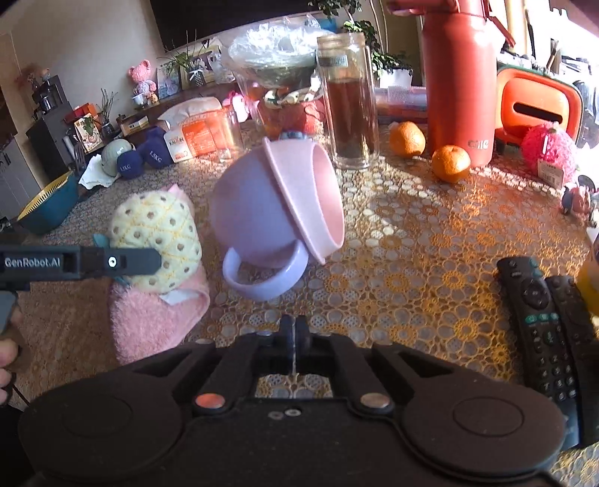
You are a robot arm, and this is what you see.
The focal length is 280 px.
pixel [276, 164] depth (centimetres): 15.7
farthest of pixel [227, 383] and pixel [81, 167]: pixel [81, 167]
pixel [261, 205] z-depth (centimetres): 16.7
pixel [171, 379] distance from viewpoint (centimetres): 6.2
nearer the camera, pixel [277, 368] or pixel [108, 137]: pixel [277, 368]
